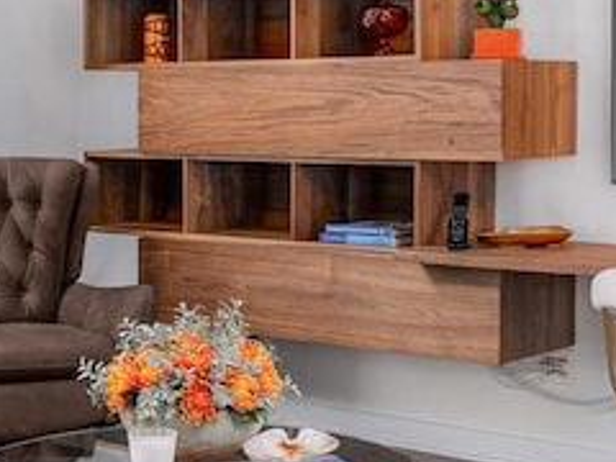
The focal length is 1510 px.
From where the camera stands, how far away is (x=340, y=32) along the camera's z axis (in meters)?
5.22

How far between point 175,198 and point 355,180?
0.88 m

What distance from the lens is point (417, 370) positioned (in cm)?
530

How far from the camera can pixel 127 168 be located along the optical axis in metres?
5.79

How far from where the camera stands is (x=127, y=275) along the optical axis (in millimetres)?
6192

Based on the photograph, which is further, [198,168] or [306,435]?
[198,168]

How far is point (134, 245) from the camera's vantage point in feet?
20.2

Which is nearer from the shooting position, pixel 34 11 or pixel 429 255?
pixel 429 255

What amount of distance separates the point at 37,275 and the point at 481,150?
61.8 inches

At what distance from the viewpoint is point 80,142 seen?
6.25 metres

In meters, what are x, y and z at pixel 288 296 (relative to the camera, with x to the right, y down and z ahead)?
(-0.06, 0.22, 5.06)

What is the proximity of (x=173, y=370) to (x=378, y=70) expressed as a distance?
6.93 feet

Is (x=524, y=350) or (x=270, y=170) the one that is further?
(x=270, y=170)

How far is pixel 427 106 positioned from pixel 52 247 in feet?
4.51

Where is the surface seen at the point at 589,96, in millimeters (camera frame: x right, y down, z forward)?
(897, -430, 4791)

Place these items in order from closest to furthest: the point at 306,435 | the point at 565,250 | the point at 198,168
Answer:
the point at 306,435
the point at 565,250
the point at 198,168

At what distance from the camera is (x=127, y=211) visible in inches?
227

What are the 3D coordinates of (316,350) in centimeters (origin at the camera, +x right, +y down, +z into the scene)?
(3, 44, 558)

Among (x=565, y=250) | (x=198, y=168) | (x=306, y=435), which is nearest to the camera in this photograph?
(x=306, y=435)

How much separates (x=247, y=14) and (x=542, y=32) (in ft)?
4.01

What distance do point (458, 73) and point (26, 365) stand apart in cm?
158

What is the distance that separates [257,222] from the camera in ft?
18.4

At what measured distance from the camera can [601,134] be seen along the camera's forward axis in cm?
476
